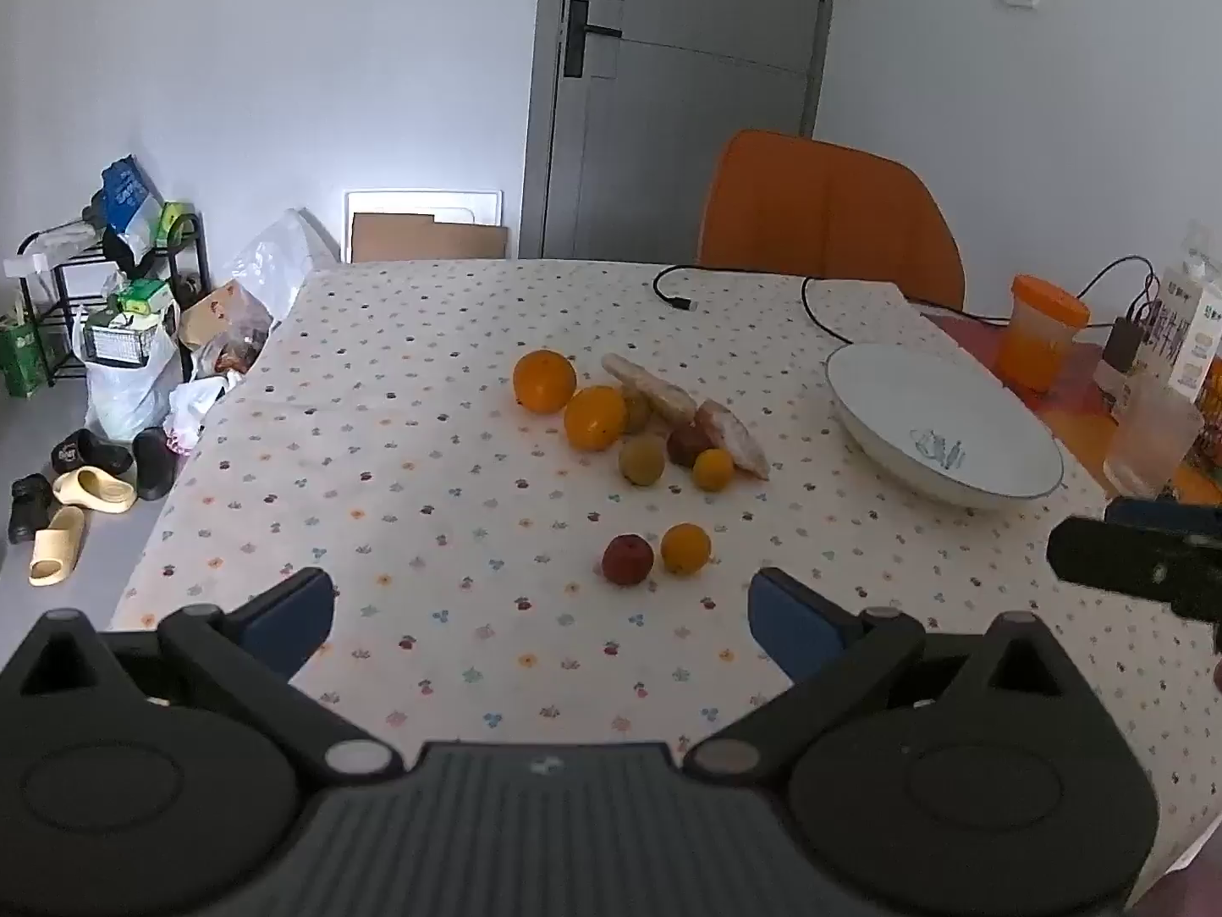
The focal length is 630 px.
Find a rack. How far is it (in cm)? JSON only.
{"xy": [58, 314], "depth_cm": 165.5}
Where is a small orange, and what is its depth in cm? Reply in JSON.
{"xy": [542, 375], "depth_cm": 40.8}
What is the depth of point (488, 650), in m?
0.262
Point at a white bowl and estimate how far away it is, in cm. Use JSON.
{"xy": [942, 425], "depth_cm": 44.6}
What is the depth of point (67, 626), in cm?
6.9
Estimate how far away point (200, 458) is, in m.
0.349
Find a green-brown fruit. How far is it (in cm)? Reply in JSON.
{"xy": [641, 459], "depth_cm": 36.2}
